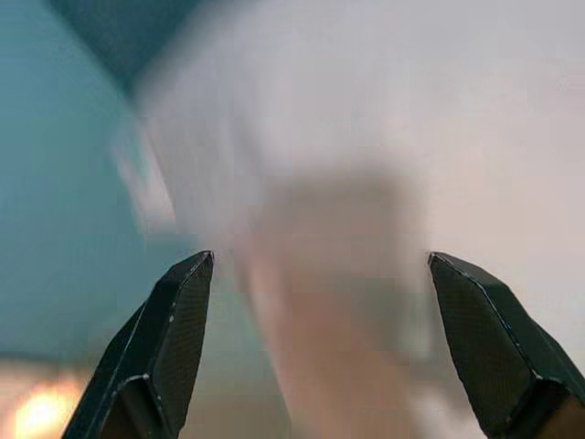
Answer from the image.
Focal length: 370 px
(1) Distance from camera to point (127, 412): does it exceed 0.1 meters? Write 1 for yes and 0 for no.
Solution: 0
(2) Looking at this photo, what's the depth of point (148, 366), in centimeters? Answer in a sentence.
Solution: Point (148, 366) is at a depth of 6.8 centimeters.
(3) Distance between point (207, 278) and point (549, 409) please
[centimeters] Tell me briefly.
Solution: Straight-line distance, point (207, 278) to point (549, 409): 8.5 centimeters.
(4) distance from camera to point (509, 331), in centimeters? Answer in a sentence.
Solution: Relative to the camera, point (509, 331) sits at a depth of 7.5 centimeters.
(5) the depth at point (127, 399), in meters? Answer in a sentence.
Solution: Along the camera's viewing axis, point (127, 399) is 0.065 meters out.
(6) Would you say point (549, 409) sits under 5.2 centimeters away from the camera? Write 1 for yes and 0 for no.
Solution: 0
